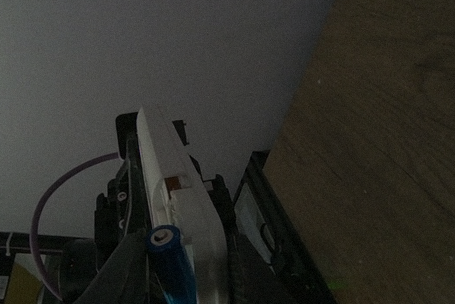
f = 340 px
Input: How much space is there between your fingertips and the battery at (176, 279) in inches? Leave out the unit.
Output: 0.4
